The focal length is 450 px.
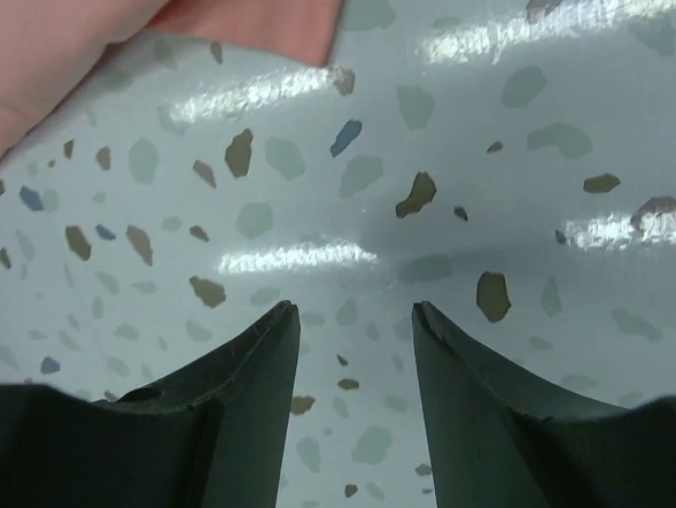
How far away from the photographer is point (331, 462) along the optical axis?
0.223m

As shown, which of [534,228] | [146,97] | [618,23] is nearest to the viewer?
[618,23]

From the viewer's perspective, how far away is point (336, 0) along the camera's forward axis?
15.1 centimetres

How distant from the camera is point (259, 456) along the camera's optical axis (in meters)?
0.095

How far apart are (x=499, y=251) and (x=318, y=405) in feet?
0.369

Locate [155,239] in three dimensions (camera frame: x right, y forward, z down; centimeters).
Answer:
(-8.5, 21.4, -0.7)

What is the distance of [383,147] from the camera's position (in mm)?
162

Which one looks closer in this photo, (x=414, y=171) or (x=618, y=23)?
(x=618, y=23)

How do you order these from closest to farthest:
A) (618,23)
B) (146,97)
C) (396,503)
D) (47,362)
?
1. (618,23)
2. (146,97)
3. (396,503)
4. (47,362)

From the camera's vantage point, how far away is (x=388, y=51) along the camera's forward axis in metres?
0.151

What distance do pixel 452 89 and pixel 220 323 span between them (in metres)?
0.146

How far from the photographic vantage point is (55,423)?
0.038 m

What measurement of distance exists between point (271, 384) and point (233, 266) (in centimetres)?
10.4

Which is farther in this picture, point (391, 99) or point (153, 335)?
point (153, 335)

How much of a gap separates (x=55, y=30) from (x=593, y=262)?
19.5 cm

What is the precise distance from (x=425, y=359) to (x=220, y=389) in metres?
0.065

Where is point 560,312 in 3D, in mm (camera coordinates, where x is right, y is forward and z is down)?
(80, 159, 21)

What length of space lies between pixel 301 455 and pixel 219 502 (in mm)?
170

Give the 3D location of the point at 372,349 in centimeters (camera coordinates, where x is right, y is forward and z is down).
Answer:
(1.5, 19.2, 4.1)

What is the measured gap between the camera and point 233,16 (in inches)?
6.37

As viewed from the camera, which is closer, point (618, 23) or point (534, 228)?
point (618, 23)

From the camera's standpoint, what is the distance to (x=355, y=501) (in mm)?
226

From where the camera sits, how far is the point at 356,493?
0.224m
